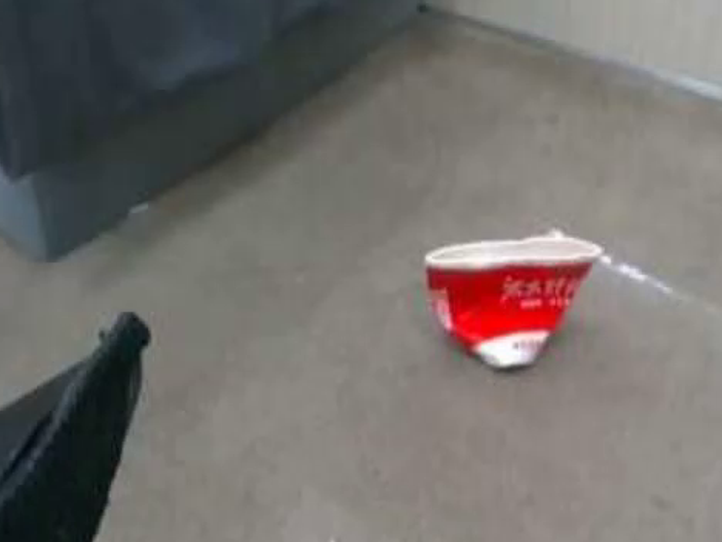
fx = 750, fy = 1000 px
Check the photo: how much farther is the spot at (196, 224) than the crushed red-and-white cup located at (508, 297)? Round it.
About 18 cm
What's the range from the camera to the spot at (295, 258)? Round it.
About 81 cm
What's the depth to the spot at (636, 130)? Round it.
About 102 cm
